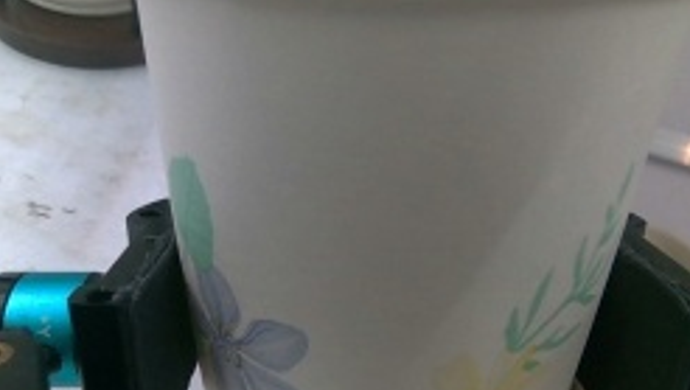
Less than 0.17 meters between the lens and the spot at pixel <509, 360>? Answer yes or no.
yes
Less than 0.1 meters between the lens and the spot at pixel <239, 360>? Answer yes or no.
yes
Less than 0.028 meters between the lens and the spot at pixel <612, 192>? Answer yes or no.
no
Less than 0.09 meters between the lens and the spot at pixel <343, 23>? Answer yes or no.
yes
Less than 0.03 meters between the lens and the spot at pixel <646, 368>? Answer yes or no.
no
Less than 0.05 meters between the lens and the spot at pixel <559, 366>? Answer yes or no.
no
